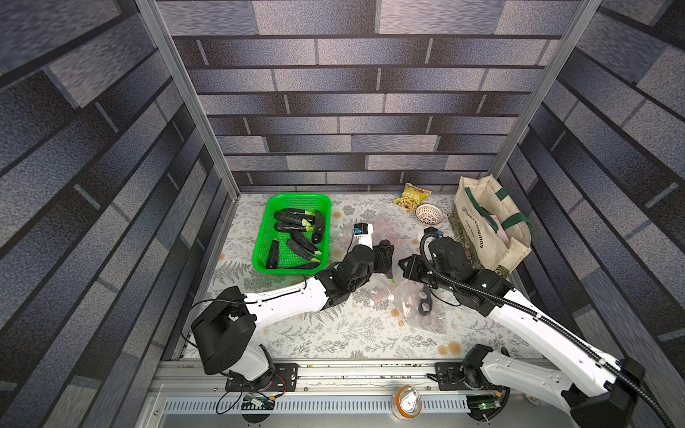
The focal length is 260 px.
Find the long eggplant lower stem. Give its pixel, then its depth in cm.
(280, 226), 105.8 cm
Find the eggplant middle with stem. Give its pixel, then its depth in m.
(425, 303), 0.842 m
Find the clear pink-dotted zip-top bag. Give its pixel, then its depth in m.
(418, 304), 0.849 m
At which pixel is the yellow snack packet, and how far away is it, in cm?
(412, 196), 116.4 cm
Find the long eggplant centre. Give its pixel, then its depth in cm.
(299, 235), 103.7 cm
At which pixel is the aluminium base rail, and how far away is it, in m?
(361, 396), 0.737 m
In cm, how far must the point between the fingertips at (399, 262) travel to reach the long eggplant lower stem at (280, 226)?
52.9
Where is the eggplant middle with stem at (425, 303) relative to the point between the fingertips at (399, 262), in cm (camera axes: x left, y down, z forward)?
-10.3, 14.9, 8.7
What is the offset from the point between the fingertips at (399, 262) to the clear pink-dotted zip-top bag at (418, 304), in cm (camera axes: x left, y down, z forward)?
-8.1, 15.3, 9.3
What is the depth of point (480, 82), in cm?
88.8
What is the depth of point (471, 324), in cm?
85.5
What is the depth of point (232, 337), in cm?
42.5
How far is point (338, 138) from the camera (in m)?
1.056
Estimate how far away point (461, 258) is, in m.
0.546
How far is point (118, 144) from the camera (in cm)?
62.3
